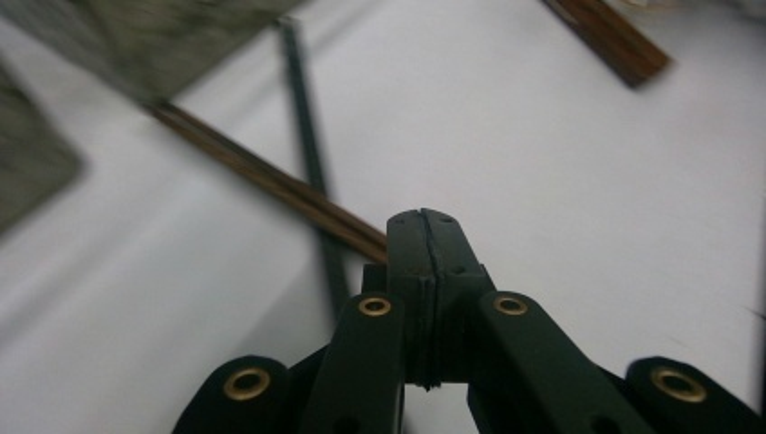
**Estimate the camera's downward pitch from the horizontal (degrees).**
62

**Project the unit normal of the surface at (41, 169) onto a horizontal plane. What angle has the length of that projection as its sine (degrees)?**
85

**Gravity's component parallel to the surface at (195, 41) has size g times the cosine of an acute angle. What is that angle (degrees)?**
1

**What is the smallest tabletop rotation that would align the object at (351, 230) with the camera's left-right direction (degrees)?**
31

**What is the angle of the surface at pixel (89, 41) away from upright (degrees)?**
1

